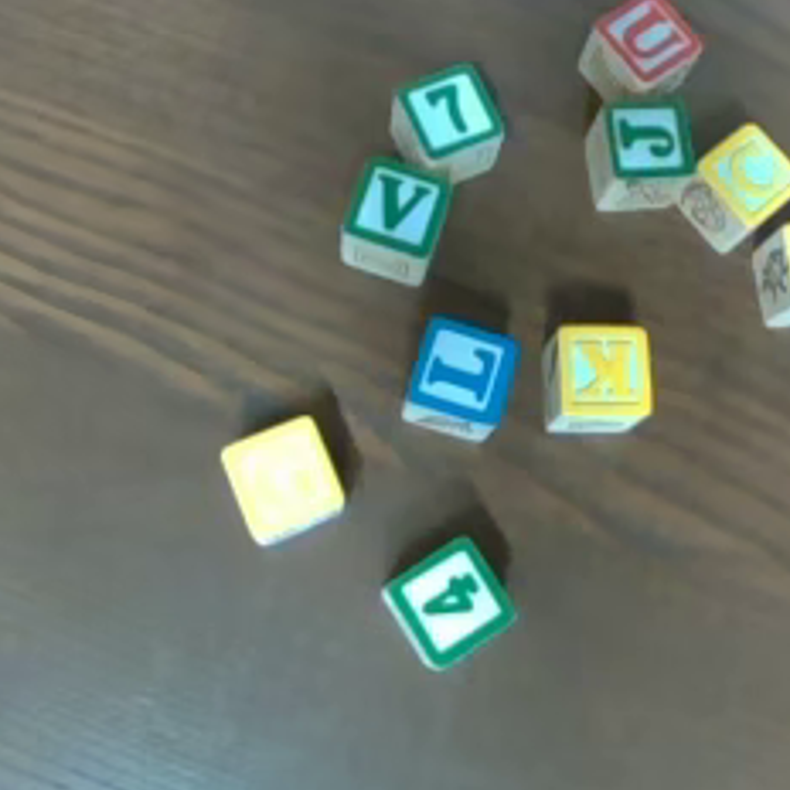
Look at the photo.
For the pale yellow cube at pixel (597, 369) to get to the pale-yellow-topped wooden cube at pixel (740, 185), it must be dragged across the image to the right.
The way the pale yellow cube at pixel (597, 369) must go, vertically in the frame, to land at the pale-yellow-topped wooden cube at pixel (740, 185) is up.
